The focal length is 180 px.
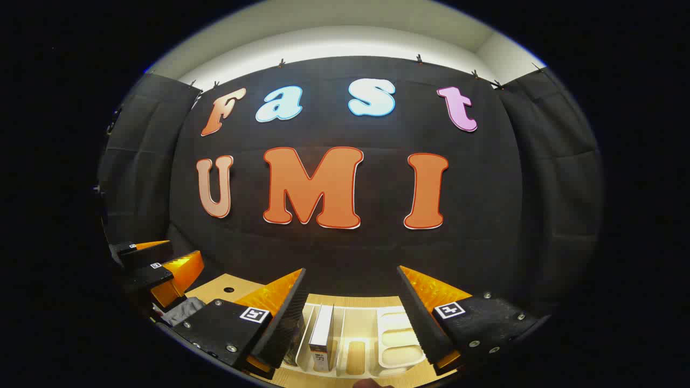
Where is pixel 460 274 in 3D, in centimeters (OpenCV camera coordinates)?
(53.0, 39.9, 59.4)

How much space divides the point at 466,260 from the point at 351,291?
1.750ft

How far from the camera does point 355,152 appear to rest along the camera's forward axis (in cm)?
56.1

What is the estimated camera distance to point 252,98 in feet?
1.912

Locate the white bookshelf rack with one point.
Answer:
(391,334)

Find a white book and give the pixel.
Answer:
(322, 334)

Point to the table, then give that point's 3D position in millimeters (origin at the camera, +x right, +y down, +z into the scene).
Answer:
(226, 288), at (-569, 489, 567)

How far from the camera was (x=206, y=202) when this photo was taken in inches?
24.84

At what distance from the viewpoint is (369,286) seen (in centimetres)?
63.5

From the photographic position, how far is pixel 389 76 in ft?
1.763

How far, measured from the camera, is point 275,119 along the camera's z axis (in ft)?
1.901

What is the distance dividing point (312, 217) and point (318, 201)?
2.86 inches

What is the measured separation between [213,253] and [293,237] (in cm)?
52.8

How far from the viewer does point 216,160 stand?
602mm

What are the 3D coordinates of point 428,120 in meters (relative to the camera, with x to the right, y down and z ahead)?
(0.312, -0.333, 0.541)

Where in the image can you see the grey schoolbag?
(186, 310)

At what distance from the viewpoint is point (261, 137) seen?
0.587 meters

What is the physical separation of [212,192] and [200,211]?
16.5cm
